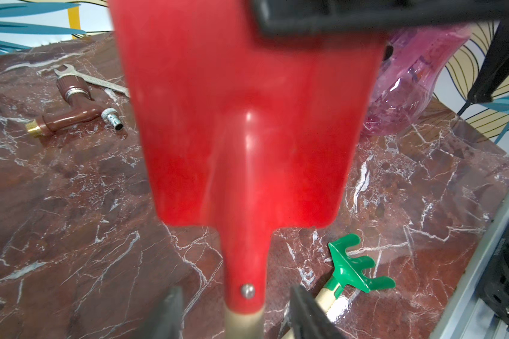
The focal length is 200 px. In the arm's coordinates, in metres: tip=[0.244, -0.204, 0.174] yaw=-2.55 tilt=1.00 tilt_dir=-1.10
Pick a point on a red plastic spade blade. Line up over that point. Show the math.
Red plastic spade blade: pixel (243, 125)
Where the gripper would land: (235, 293)
Error right in the picture ≈ -0.008 m (measured in the arm's xy plane; from this camera angle, the point appears right of the landing spot)
Error up in the picture ≈ 0.040 m
Picture right, in the arm's axes = (cos(yaw), sin(yaw)) = (cos(-2.55), sin(-2.55)) = (-0.830, -0.558)
Picture up, in the arm's axes = (-sin(yaw), cos(yaw)) = (0.558, -0.830)
Move = error right × picture right + error up × picture up = -0.008 × (-0.830, -0.558) + 0.040 × (0.558, -0.830) = (0.029, -0.029) m
New position = tip + move = (0.244, -0.204) + (0.029, -0.029) = (0.273, -0.233) m
Distance to move = √(0.029² + (-0.029)²) = 0.041 m
Lined up before the move (within 0.02 m)? 0.041 ≥ 0.02, so no
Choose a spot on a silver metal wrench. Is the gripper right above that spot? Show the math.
Silver metal wrench: pixel (93, 80)
Where the gripper would land: (235, 293)
Error right in the picture ≈ -0.218 m
Error up in the picture ≈ 0.312 m
Picture right, in the arm's axes = (cos(yaw), sin(yaw)) = (cos(-2.55), sin(-2.55)) = (-0.830, -0.558)
Picture up, in the arm's axes = (-sin(yaw), cos(yaw)) = (0.558, -0.830)
Move = error right × picture right + error up × picture up = -0.218 × (-0.830, -0.558) + 0.312 × (0.558, -0.830) = (0.355, -0.137) m
New position = tip + move = (0.244, -0.204) + (0.355, -0.137) = (0.599, -0.341) m
Distance to move = √(0.355² + (-0.137)²) = 0.381 m
Lined up (within 0.02 m)? 0.381 ≥ 0.02, so no
